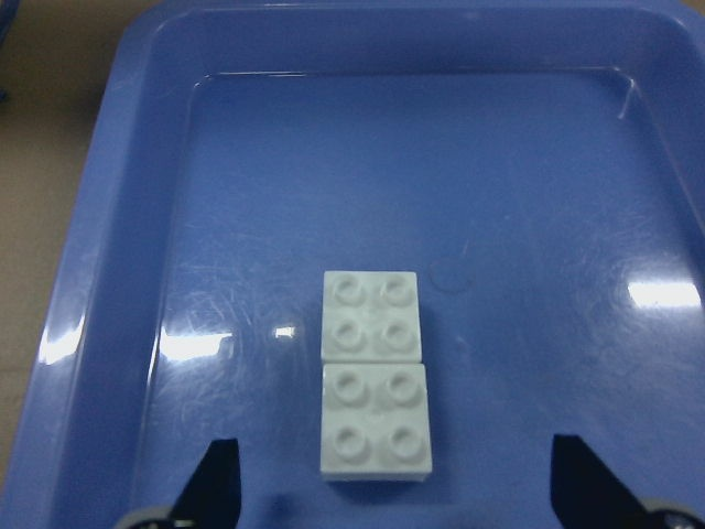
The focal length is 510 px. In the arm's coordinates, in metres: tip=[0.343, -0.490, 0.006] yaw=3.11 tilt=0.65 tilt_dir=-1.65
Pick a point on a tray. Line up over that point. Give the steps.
Tray: pixel (505, 151)
Where the gripper would land: (393, 452)
Error right in the picture ≈ 0.057 m
Error up in the picture ≈ 0.130 m
Picture right, in the arm's axes = (cos(yaw), sin(yaw)) = (cos(3.11), sin(3.11)) = (-1.000, 0.032)
Picture up, in the arm's axes = (-sin(yaw), cos(yaw)) = (-0.032, -1.000)
Move = error right × picture right + error up × picture up = 0.057 × (-1.000, 0.032) + 0.130 × (-0.032, -1.000) = (-0.061, -0.128) m
Goal = tip + move = (0.343, -0.490) + (-0.061, -0.128) = (0.282, -0.618) m
Length of the move = √((-0.061)² + (-0.128)²) = 0.142 m
Lined up already (within 0.02 m)? 0.142 ≥ 0.02, so no
